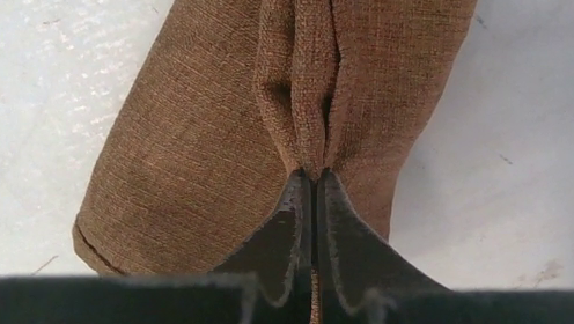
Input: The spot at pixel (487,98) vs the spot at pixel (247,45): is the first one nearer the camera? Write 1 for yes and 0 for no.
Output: 0
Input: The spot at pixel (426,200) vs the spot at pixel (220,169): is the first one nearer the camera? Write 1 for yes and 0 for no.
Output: 0
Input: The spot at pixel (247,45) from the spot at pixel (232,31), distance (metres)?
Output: 0.006
